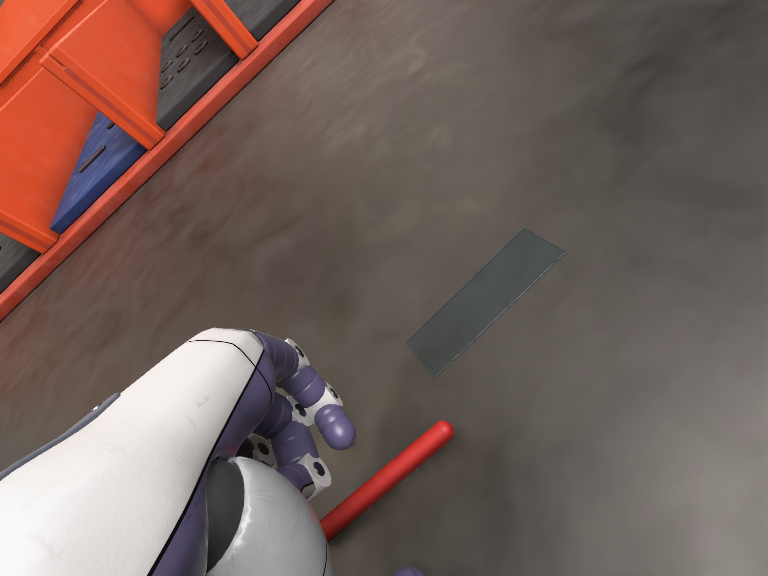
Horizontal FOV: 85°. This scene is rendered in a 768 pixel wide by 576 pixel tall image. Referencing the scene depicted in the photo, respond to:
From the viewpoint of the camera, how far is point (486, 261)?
21.5 centimetres

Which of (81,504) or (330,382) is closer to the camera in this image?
(81,504)

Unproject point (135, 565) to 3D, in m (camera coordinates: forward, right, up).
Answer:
(0.063, -0.038, -0.042)

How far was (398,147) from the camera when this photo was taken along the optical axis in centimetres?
31.5

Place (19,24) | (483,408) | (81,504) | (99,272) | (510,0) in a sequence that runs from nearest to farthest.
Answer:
(81,504) → (483,408) → (510,0) → (99,272) → (19,24)

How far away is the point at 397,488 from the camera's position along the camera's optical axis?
0.586ft

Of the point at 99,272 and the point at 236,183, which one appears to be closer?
the point at 236,183

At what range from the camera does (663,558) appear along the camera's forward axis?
0.405 ft

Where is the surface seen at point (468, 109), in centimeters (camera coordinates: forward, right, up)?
(29.1, 5.9, 12.5)

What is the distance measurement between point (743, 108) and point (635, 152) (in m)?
0.04

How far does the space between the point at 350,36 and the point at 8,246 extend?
0.77 meters

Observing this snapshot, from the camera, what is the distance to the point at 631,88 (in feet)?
0.73

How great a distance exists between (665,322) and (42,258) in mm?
843

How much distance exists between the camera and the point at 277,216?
1.190 feet

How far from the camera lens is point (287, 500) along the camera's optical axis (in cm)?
9.3

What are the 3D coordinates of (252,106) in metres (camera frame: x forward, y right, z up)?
(0.560, -0.177, 0.245)

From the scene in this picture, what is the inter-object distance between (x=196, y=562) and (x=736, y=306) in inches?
7.00

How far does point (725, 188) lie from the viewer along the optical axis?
16.9cm

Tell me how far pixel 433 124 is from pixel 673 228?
0.604 ft

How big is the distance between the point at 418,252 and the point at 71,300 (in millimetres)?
537

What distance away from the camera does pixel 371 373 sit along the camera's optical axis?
0.716 feet

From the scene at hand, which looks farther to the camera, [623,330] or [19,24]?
[19,24]

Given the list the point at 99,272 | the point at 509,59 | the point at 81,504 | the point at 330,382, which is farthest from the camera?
the point at 99,272
